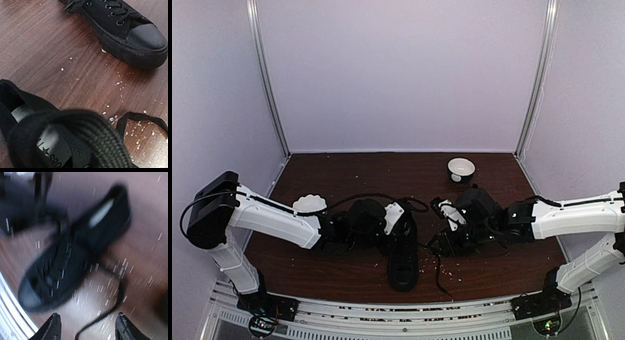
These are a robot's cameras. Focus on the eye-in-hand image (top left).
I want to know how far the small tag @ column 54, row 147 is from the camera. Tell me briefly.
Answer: About 14.9 centimetres.
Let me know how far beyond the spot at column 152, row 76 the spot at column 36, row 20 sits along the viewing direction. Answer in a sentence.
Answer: The gap is 4.7 centimetres.
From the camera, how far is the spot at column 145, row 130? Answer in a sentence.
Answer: It's about 19.3 centimetres away.
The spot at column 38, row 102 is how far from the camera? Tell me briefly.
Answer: Around 15.6 centimetres.
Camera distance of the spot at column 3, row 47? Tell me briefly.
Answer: Roughly 24.6 centimetres.
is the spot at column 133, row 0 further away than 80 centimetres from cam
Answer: no
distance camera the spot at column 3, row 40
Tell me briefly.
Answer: 25.3 centimetres from the camera.
